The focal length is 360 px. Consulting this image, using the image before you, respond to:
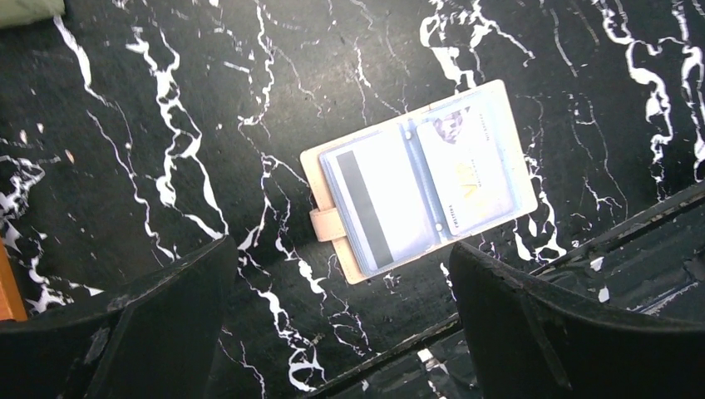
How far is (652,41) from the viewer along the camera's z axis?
28.1cm

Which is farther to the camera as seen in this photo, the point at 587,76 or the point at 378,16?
the point at 587,76

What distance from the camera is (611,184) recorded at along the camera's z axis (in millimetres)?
292

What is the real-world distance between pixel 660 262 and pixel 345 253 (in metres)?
0.281

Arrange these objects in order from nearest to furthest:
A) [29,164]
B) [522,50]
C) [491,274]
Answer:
[491,274] → [29,164] → [522,50]

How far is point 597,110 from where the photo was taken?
28.2 centimetres

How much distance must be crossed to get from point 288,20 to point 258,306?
0.662 ft

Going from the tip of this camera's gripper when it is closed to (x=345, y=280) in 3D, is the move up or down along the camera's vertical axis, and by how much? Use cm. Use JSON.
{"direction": "down", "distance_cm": 4.0}

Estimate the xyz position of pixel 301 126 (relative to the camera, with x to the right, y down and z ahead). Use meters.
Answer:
(-0.031, -0.053, 0.251)

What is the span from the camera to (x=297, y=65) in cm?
24.6

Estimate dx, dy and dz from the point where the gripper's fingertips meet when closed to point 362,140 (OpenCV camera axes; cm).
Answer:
(1.3, -6.1, 9.6)

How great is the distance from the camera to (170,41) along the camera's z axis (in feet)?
0.763

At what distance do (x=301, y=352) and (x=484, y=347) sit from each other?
0.192m

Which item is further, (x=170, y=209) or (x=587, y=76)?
(x=587, y=76)

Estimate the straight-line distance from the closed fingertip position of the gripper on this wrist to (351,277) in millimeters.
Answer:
123

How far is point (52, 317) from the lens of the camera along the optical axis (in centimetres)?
7.0

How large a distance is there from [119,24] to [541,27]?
11.61 inches

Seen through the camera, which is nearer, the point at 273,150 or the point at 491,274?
the point at 491,274

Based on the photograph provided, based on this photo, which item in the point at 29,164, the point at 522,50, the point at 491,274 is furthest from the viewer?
the point at 522,50

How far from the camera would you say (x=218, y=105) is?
24.2 centimetres

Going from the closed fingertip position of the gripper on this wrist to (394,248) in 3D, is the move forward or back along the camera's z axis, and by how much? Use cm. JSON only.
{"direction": "forward", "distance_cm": 10.9}

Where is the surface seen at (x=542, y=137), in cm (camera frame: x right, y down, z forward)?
(15.3, -5.1, 27.8)

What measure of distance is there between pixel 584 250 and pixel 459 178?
0.442 feet

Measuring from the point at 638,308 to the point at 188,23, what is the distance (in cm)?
42.4

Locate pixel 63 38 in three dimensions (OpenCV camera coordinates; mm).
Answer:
(-178, -104, 224)

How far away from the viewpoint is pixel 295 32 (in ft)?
0.796

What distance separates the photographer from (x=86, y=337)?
0.208 feet
